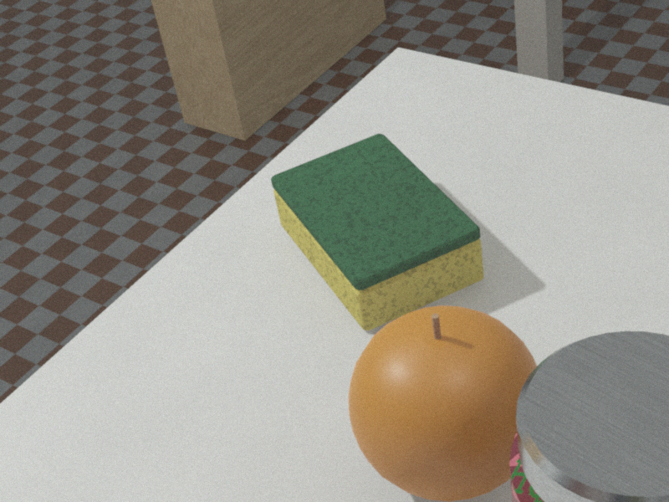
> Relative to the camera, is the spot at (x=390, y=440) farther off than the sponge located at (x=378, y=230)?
No
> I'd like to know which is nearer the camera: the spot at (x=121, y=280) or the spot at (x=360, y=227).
The spot at (x=360, y=227) is closest.
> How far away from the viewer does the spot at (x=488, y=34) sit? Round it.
The depth is 246 centimeters.
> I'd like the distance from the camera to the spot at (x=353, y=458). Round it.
Estimated at 45 centimeters.
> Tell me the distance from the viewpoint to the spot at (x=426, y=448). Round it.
Depth: 39 centimeters.
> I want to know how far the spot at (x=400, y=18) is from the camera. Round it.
257 centimeters, roughly.
